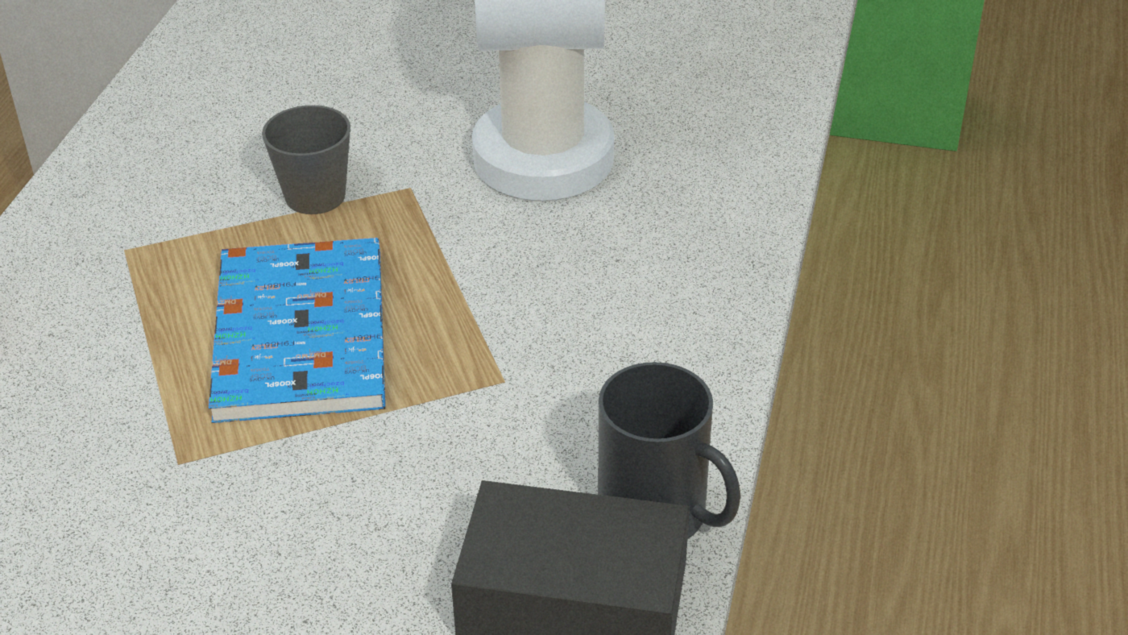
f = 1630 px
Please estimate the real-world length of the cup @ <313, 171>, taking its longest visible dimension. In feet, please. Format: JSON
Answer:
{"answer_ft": 0.3}
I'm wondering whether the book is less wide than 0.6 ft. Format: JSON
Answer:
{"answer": true}
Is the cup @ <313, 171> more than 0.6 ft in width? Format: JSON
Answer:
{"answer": false}
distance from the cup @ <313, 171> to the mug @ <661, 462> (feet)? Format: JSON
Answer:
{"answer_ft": 1.6}
